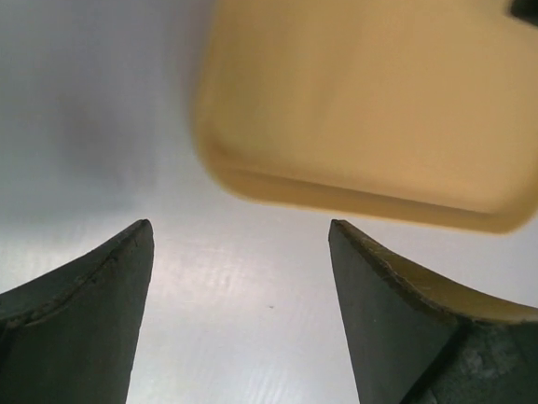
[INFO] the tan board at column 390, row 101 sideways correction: 0.071 m to the right
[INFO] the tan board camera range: 0.191 m
